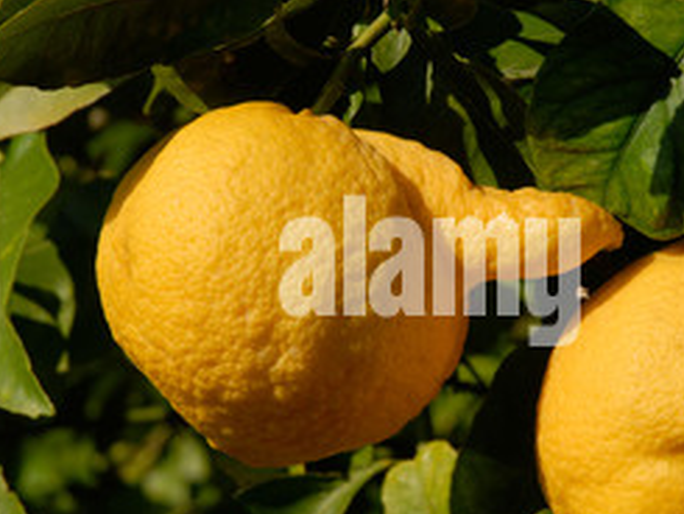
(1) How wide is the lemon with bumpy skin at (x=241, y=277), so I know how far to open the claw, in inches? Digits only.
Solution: 2.8
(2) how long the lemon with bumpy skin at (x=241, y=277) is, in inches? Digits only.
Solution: 4.1
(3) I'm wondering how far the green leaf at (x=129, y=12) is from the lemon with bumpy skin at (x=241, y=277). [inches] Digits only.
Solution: 2.8
